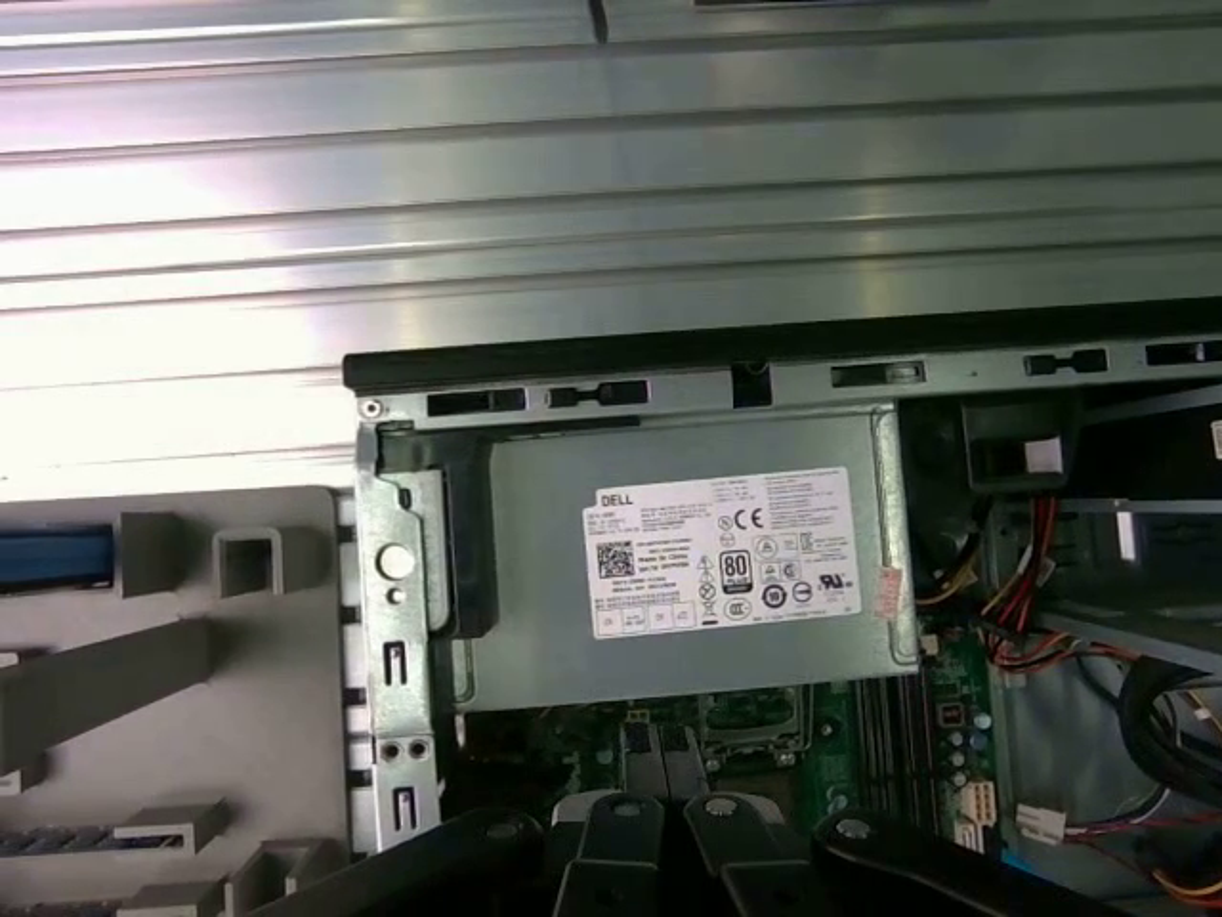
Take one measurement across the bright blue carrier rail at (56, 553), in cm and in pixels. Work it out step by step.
True size ≈ 2.3 cm
Endpoints: (55, 530), (59, 588)
Size in pixels = √((59 − 55)² + (588 − 530)²) = 58 px
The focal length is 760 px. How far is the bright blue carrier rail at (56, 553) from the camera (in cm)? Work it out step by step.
Distance = focal length × true size / size in pixels = 760 × 2.3 / 58 = 30.1 cm
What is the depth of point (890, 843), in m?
0.099
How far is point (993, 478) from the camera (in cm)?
22.1
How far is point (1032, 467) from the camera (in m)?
0.224
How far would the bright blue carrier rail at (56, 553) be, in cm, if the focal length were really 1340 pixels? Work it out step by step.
Distance = focal length × true size / size in pixels = 1340 × 2.3 / 58 = 53.1 cm
